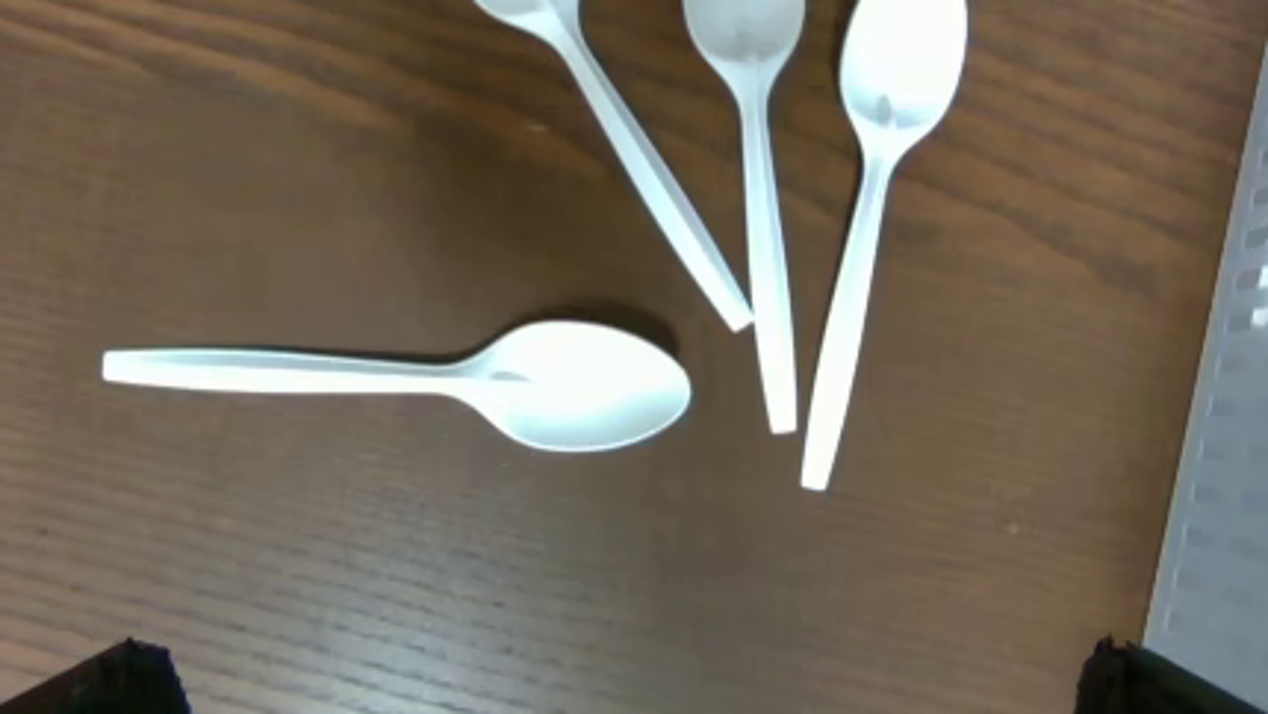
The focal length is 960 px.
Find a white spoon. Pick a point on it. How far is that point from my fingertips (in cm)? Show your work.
Where the fingertips would meet: at (611, 696), depth: about 9.5 cm
White spoon: at (576, 387), depth: about 28.1 cm
Ahead = object depth - fingertip depth = 28.1 - 9.5 = 18.6 cm
Right of the fingertips: about -1.2 cm
Down from the fingertips: about -2.5 cm
Straight-line distance = sqrt(ahead^2 + right^2 + down^2) = sqrt(18.6^2 + (-1.2)^2 + (-2.5)^2) = 18.8 cm
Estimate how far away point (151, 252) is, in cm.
27.8
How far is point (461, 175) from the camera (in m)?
0.287
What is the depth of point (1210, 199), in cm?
31.2
